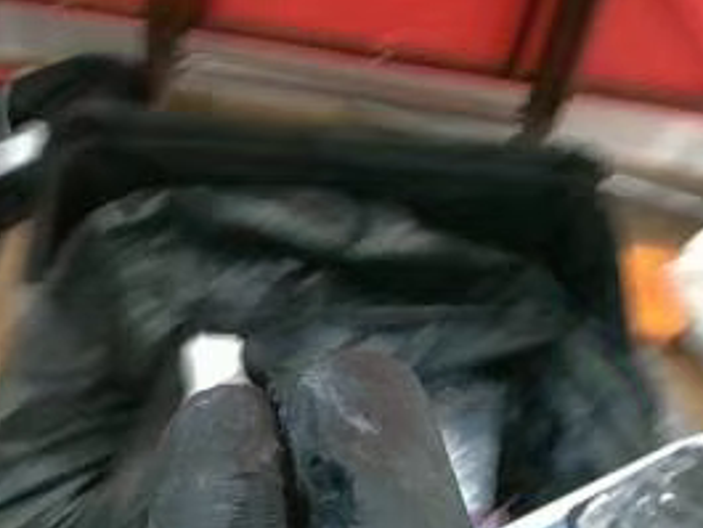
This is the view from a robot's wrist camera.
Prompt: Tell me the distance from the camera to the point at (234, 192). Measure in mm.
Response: about 886 mm

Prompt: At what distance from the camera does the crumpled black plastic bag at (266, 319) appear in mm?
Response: about 899 mm

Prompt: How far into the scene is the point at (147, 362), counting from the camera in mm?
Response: about 860 mm

